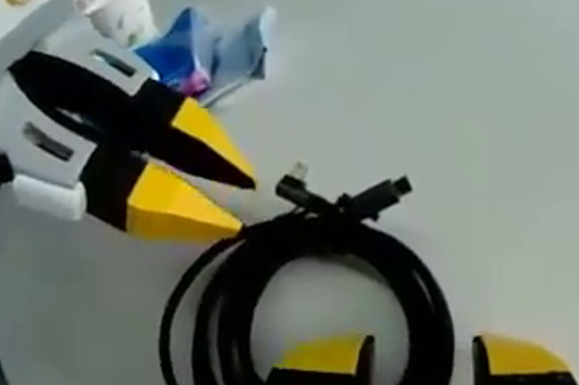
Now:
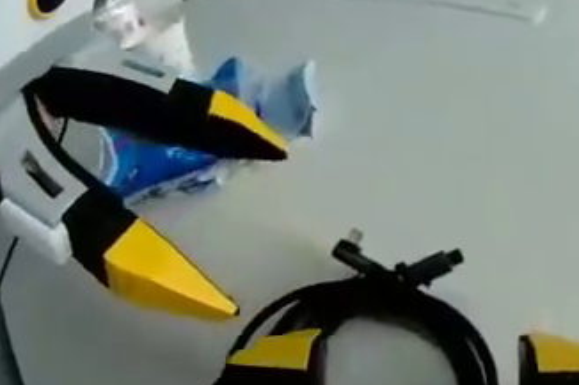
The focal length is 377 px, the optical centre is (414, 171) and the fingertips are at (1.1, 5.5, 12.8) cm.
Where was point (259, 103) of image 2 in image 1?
[217, 54]
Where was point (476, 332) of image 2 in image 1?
[424, 266]
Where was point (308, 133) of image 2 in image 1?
[260, 76]
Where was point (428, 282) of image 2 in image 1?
[375, 216]
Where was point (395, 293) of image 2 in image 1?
[338, 229]
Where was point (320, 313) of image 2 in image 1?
[260, 256]
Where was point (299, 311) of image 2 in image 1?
[237, 250]
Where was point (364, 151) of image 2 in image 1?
[317, 89]
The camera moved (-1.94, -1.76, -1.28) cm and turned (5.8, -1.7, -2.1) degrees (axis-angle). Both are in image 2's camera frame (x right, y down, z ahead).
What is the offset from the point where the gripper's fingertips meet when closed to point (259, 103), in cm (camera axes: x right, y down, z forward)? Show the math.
In image 1: (217, 54)
Lens distortion: too large to triangulate
Depth by eye: about 28.2 cm
Right of the camera: about -12.4 cm
Down from the camera: about -5.4 cm
Offset = (right, down, depth) - fingertips = (-12.4, -5.4, 28.2) - (1.1, 5.5, 12.8) = (-13.5, -10.9, 15.4) cm
Between the fingers? no
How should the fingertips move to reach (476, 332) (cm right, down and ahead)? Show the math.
In image 1: (424, 266)
Lens distortion: too large to triangulate
Depth by eye: about 14.1 cm
Right of the camera: about 2.5 cm
Down from the camera: about 6.5 cm
Offset = (right, down, depth) - fingertips = (2.5, 6.5, 14.1) - (1.1, 5.5, 12.8) = (1.4, 1.0, 1.3) cm
Between the fingers? maybe
